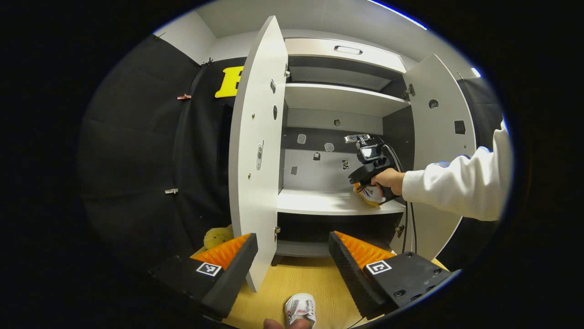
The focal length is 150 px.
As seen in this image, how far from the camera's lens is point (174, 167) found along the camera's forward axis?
75.1 cm

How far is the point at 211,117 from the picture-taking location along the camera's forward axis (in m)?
0.815

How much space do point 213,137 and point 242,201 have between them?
0.810 metres

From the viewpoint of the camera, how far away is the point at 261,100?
22.7 centimetres

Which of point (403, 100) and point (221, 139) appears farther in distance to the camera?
point (221, 139)

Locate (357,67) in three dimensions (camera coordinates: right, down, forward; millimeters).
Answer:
(270, -455, 420)

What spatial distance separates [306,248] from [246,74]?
580mm

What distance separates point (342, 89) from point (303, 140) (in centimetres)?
33.3

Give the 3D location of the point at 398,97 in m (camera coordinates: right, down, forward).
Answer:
(0.458, -0.331, 0.428)

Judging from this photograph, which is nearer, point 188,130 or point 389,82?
point 389,82

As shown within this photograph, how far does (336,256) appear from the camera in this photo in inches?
4.24

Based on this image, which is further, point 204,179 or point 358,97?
point 204,179

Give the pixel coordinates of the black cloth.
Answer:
(137,159)

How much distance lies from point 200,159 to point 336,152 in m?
0.822

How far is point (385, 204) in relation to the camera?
446 mm

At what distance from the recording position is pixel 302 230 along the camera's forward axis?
23.09 inches

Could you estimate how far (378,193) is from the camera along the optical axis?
1.253 feet

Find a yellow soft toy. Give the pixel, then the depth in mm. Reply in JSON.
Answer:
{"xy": [217, 236], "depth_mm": 529}

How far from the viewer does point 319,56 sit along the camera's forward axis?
393 millimetres
